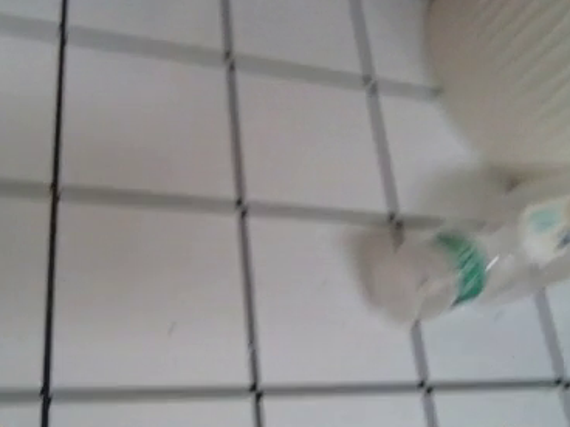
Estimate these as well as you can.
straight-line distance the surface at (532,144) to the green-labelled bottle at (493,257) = 4 inches
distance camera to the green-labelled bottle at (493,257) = 13 inches
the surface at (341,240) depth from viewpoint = 14 inches
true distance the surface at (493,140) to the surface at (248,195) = 7 inches
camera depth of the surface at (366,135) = 16 inches
